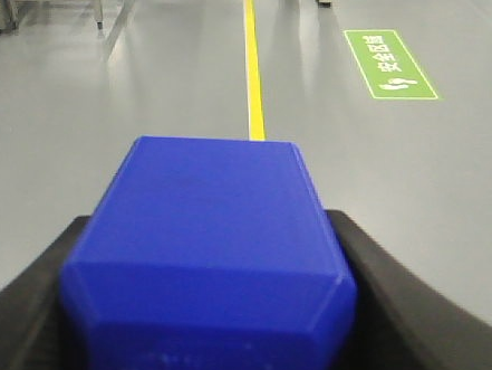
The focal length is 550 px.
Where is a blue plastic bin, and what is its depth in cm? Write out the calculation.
Position in the image: (208, 282)
Edge pixels: (63, 269), (348, 269)
Span in the image = 348 - 63 = 285 px
Actual span ≈ 4.5 cm
Distance = focal length · actual span / span in the image = 550 · 4.5 / 285 = 8.7 cm
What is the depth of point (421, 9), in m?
3.157
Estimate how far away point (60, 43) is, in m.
2.797
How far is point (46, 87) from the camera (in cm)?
237.6
